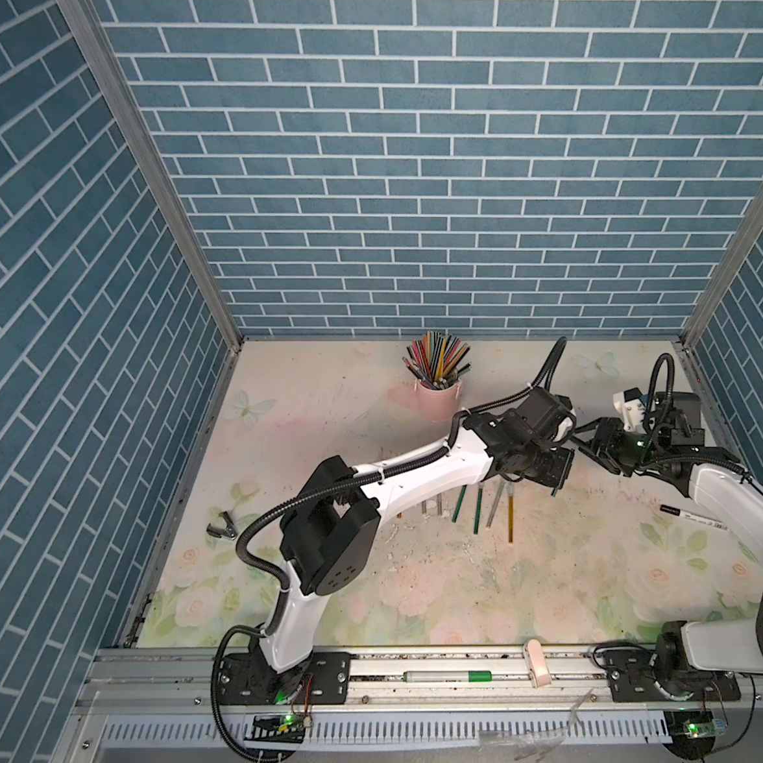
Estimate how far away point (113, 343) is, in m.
0.81
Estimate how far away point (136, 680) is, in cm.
76.5
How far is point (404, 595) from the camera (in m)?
0.83
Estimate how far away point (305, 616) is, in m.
0.58
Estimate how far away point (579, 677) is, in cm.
76.7
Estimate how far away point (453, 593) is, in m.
0.84
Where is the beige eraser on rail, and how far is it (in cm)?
(542, 676), 73.7 cm
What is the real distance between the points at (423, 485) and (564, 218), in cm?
70.8
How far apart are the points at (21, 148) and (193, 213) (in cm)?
36.4
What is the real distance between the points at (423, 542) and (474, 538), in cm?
9.7
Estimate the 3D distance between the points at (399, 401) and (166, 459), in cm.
49.4
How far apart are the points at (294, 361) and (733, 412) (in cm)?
105.4
